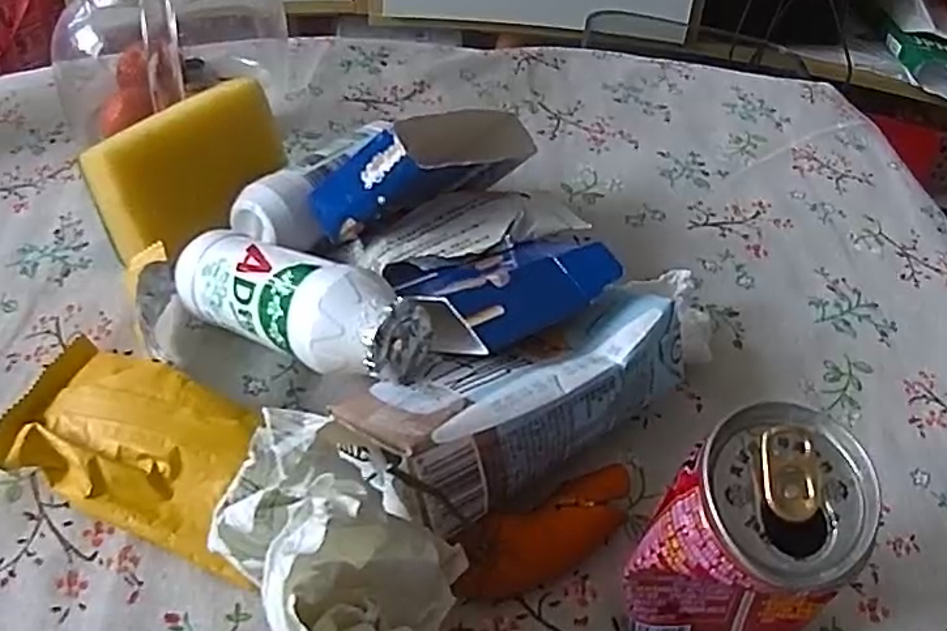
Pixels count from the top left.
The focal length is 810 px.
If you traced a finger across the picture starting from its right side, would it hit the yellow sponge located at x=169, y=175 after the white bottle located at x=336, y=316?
yes
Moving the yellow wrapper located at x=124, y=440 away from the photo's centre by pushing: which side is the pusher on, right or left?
right
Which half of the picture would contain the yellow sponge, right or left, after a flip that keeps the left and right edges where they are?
left
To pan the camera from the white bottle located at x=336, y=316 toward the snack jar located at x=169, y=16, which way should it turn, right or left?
left
